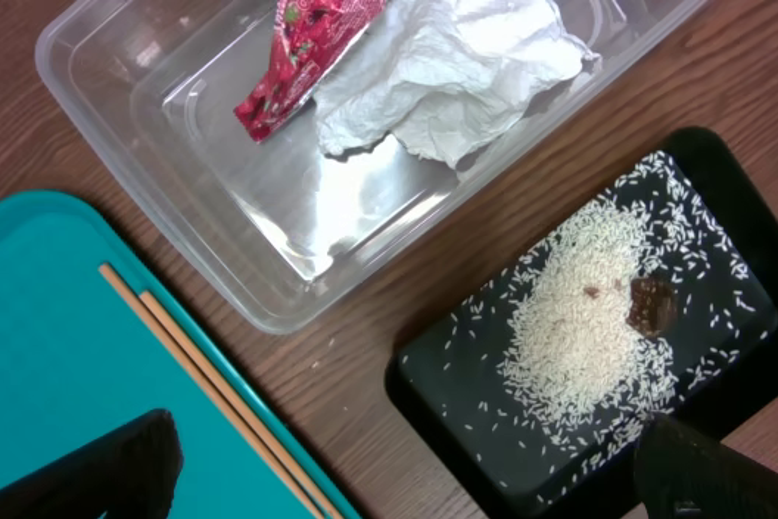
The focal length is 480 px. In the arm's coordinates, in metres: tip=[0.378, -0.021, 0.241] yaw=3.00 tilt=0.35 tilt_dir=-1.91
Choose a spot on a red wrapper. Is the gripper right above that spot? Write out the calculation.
Red wrapper: pixel (319, 24)
Where the gripper would land: (382, 282)
Error right in the picture ≈ -0.040 m
Error up in the picture ≈ 0.161 m
Picture right, in the arm's axes = (cos(yaw), sin(yaw)) = (cos(3.00), sin(3.00)) = (-0.990, 0.141)
Picture up, in the arm's axes = (-sin(yaw), cos(yaw)) = (-0.141, -0.990)
Move = error right * picture right + error up * picture up = -0.040 * (-0.990, 0.141) + 0.161 * (-0.141, -0.990) = (0.017, -0.165) m
Target = tip + move = (0.378, -0.021) + (0.017, -0.165) = (0.395, -0.186) m
Length of the move = sqrt(0.017^2 + (-0.165)^2) = 0.166 m
Lined up (within 0.02 m)? 0.166 >= 0.02, so no
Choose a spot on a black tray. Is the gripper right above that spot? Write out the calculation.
Black tray: pixel (722, 403)
Where the gripper would land: (382, 282)
Error right in the picture ≈ 0.247 m
Error up in the picture ≈ -0.087 m
Picture right, in the arm's axes = (cos(yaw), sin(yaw)) = (cos(3.00), sin(3.00)) = (-0.990, 0.141)
Picture up, in the arm's axes = (-sin(yaw), cos(yaw)) = (-0.141, -0.990)
Move = error right * picture right + error up * picture up = 0.247 * (-0.990, 0.141) + (-0.087) * (-0.141, -0.990) = (-0.232, 0.121) m
Target = tip + move = (0.378, -0.021) + (-0.232, 0.121) = (0.146, 0.100) m
Length of the move = sqrt((-0.232)^2 + 0.121^2) = 0.262 m
Lined up (within 0.02 m)? 0.262 >= 0.02, so no
